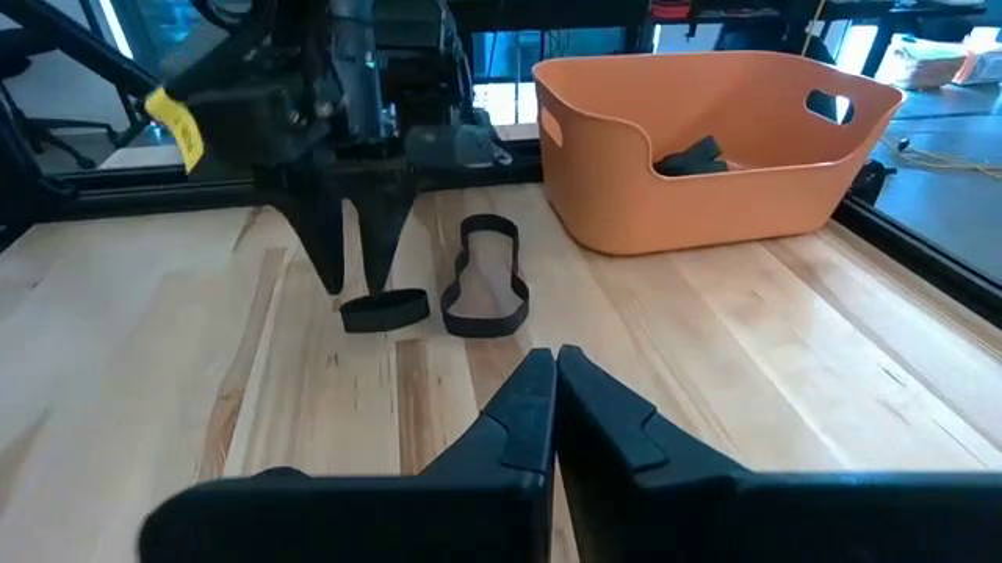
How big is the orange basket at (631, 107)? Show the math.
Physical size ≈ 25.7 cm
Edges: (544, 158), (874, 144)
Apparent size = √((874 - 544)² + (158 - 144)²) = 330 px
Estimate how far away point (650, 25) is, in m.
0.883
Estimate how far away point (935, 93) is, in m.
3.795
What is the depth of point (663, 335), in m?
0.341
